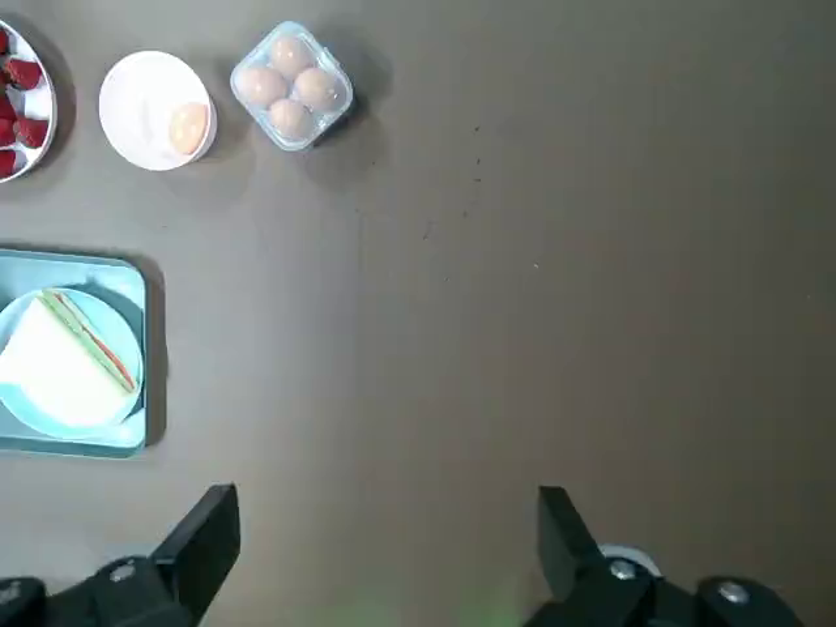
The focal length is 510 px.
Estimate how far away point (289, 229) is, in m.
0.590
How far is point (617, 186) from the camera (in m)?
0.573
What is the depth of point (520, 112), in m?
0.562
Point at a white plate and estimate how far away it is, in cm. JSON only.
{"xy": [149, 84], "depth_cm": 54.8}
